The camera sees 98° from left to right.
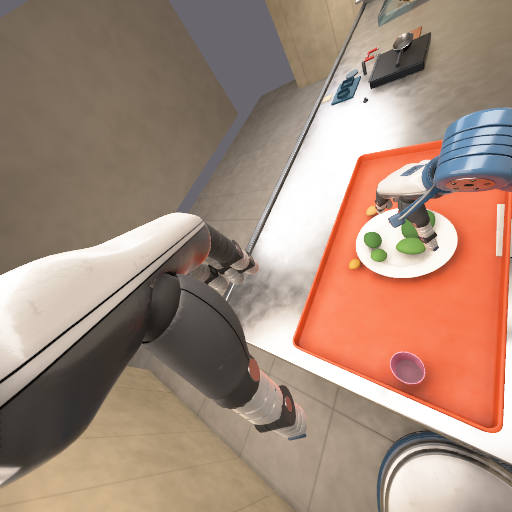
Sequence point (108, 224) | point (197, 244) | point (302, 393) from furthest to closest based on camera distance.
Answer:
point (108, 224) → point (302, 393) → point (197, 244)

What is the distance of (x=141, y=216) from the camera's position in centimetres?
381.2

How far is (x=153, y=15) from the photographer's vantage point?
3676 mm

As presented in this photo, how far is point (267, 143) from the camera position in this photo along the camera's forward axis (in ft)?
12.063

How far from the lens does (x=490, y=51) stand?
97.8 cm

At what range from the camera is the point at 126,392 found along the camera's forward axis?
1.687 m

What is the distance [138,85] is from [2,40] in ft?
4.909

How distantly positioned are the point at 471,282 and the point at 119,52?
16.397ft

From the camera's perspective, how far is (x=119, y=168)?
137.75 inches

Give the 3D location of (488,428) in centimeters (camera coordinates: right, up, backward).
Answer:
(46.0, -34.1, -43.5)

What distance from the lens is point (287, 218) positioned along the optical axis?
1128 mm

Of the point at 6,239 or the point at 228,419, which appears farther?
the point at 6,239

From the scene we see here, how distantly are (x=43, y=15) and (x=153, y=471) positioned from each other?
4865 mm

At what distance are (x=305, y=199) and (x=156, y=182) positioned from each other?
143.24 inches

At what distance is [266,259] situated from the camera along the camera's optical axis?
1.058 metres

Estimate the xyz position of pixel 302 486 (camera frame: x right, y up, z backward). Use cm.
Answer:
(26.5, -131.2, -125.1)

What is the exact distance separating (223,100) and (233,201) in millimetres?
3126

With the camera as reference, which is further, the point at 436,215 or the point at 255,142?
the point at 255,142

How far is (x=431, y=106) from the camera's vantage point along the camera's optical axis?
3.272ft

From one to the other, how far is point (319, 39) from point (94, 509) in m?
5.201

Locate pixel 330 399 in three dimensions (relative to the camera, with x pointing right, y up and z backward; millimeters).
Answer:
(472, -908, -1390)

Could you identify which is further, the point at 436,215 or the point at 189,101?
the point at 189,101

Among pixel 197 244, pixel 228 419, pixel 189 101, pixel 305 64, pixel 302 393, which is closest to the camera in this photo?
pixel 197 244
